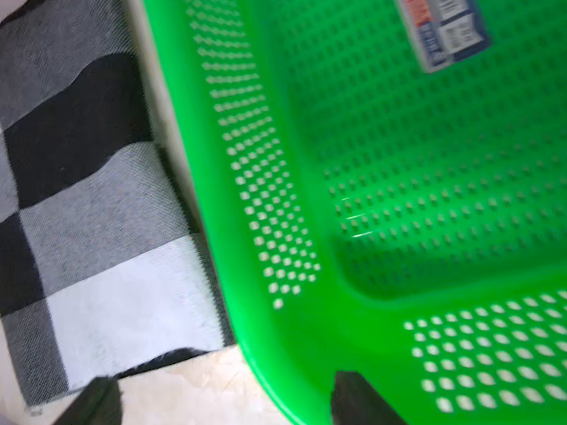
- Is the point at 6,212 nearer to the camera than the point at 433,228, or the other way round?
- the point at 433,228
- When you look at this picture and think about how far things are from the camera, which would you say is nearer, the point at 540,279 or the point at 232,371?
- the point at 540,279
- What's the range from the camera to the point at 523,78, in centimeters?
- 22.3 centimetres
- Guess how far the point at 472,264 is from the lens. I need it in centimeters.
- 22.5 centimetres
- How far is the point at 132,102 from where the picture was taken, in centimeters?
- 25.7 centimetres
